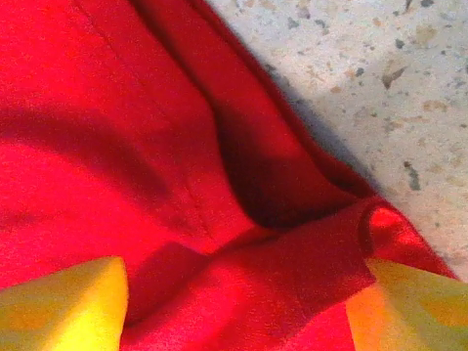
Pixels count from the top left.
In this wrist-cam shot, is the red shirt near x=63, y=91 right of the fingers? No
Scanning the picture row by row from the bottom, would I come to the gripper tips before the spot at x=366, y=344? No.
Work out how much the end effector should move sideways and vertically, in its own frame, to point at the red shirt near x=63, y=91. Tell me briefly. You'd move 4.9 centimeters left and 3.5 centimeters up.
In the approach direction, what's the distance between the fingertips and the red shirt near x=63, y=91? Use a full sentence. The remaining forward travel before the fingers are even with the red shirt near x=63, y=91 is 3.4 centimeters.
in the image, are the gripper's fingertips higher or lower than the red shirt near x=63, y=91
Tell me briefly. In the image, the gripper's fingertips appear lower than the red shirt near x=63, y=91.
